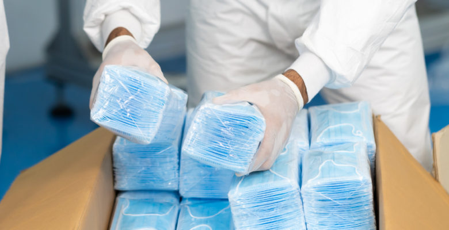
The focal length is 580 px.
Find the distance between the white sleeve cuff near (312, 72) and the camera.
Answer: ~98.3 centimetres
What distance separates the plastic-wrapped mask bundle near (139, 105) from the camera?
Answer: ~87.6 centimetres
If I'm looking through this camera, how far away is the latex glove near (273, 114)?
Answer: ~92.6 centimetres
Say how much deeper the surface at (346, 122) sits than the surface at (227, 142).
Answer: ~16.5 centimetres
